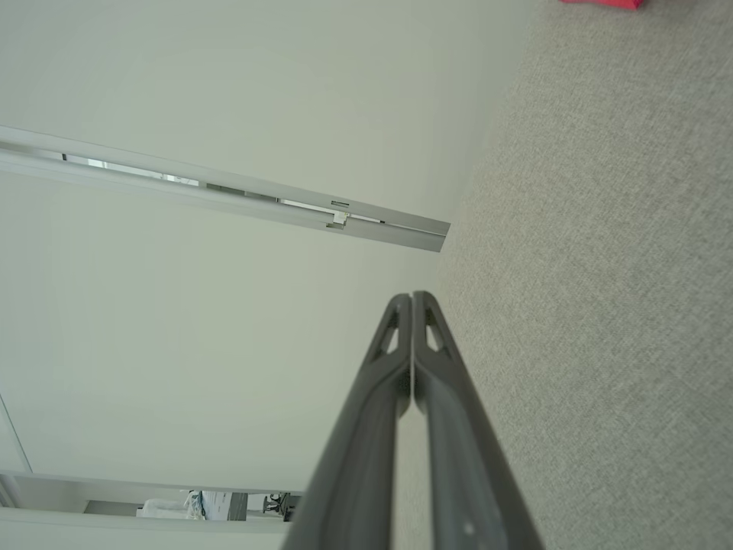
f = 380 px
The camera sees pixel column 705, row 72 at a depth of 14.0 centimetres.
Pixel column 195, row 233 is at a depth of 80.3 centimetres.
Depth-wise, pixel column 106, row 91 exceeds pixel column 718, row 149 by 53.0 centimetres.
